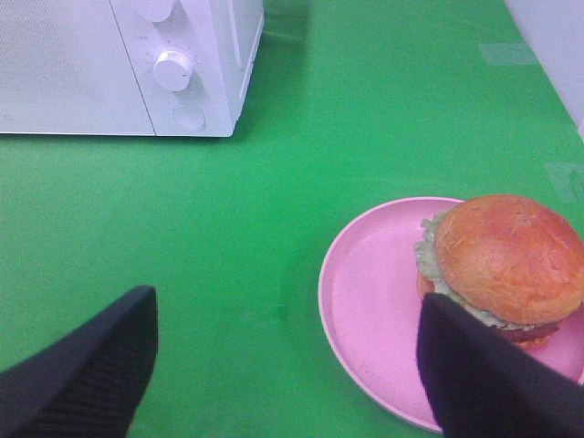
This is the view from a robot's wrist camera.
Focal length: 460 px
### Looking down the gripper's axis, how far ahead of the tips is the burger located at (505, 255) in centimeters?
15.5

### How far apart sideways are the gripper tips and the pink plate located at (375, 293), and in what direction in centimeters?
right 7.5

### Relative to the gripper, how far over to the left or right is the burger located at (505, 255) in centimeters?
right 13.7

